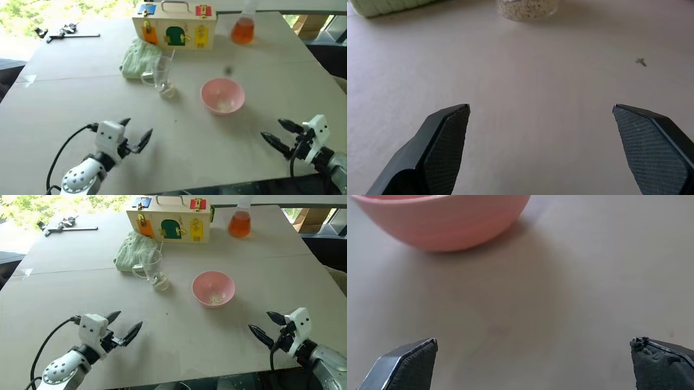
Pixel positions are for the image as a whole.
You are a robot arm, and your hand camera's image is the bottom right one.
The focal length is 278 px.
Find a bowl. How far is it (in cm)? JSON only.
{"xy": [440, 201], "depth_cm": 14.0}
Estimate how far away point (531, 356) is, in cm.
13.4
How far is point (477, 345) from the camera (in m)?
0.14
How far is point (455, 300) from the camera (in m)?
0.17
